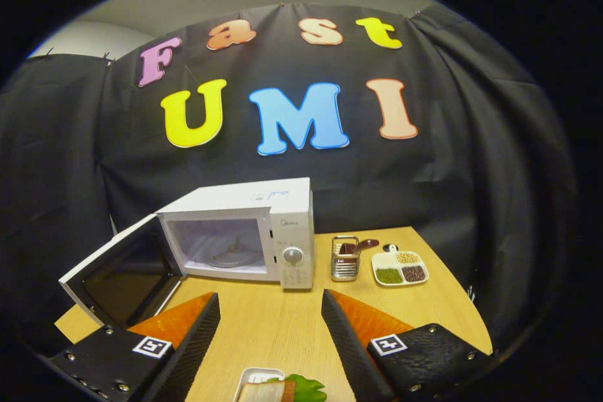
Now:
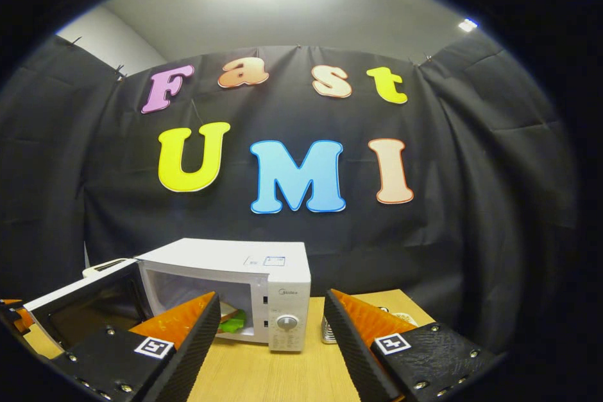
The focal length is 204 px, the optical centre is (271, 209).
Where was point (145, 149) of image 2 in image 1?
[150, 116]
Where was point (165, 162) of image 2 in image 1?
[170, 123]
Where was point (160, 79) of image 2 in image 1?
[149, 54]
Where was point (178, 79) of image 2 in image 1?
[167, 51]
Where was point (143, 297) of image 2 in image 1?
[167, 249]
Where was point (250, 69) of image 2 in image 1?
[236, 30]
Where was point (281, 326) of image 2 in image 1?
[288, 260]
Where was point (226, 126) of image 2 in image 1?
[222, 82]
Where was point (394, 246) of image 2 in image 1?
[402, 182]
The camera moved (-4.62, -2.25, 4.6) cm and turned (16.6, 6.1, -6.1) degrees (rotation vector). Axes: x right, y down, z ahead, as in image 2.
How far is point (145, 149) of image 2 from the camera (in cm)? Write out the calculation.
Match in image 1: (150, 116)
Lens distortion: too large to triangulate
Estimated depth: about 77.0 cm
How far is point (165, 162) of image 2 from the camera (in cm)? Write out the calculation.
Match in image 1: (170, 123)
Lens distortion: too large to triangulate
Estimated depth: about 76.7 cm
